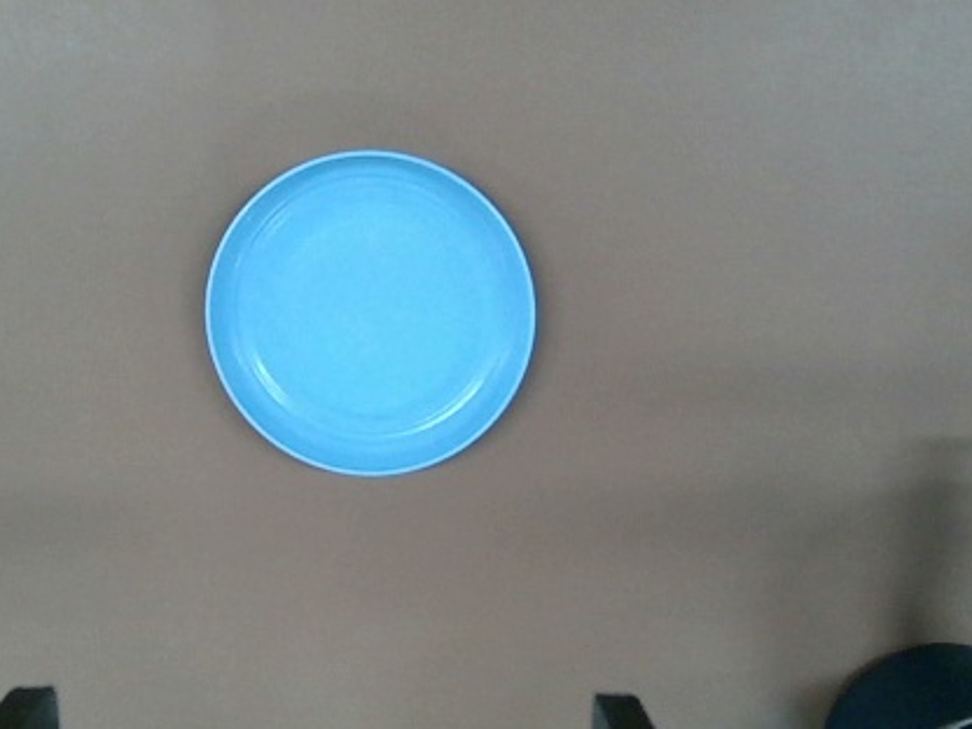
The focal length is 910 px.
Moving straight along its axis, the tool tip reaches the level of the blue plate at (370, 311) after 413 mm.
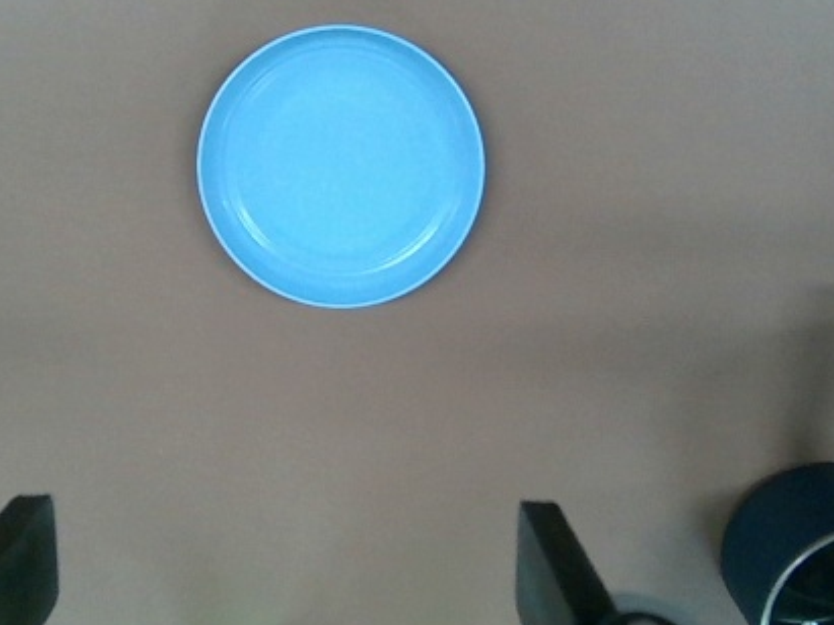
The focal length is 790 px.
Moving straight along its axis, the tool tip reaches the level of the blue plate at (341, 165) after 411 mm.
